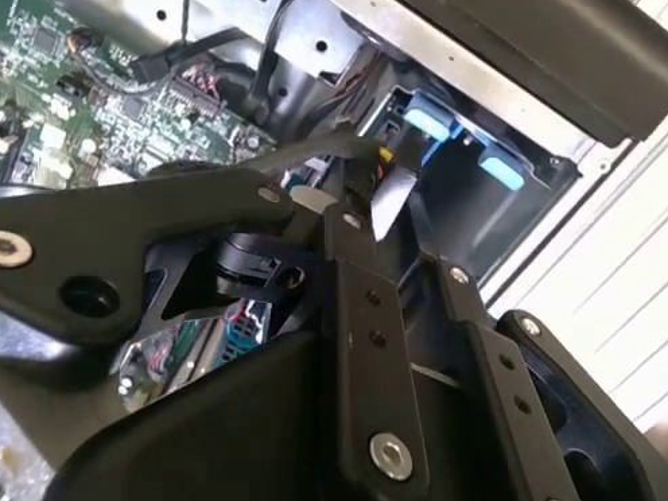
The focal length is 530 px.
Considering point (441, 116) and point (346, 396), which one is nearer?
point (346, 396)

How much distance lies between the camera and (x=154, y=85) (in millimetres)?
314

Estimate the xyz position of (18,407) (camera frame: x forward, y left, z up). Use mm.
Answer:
(62, 36, -18)

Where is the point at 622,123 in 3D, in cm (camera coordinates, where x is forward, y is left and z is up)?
(15.8, -8.9, 3.9)

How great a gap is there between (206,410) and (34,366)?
2.1cm

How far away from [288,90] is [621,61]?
0.21 metres

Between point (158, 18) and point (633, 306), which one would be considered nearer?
point (158, 18)

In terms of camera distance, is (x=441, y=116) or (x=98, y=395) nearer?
(x=98, y=395)

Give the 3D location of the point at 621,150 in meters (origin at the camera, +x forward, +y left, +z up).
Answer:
(0.165, -0.093, 0.032)

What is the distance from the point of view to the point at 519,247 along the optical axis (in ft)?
0.61

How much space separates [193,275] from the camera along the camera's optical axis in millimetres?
102

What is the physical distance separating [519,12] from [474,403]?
11.4cm

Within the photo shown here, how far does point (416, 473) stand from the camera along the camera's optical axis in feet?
0.21

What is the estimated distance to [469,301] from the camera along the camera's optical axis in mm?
116

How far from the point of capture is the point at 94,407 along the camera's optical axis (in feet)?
0.22

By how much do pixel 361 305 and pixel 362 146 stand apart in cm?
7.5

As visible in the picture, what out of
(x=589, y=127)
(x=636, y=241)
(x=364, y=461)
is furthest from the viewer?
(x=636, y=241)

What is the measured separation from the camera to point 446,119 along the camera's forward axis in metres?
0.17

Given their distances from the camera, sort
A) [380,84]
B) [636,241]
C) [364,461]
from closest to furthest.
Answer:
[364,461] → [380,84] → [636,241]

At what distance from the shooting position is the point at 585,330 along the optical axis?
1.302 feet

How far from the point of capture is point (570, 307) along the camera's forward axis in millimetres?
388

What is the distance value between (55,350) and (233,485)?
0.03 metres

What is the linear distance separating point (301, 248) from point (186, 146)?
248mm
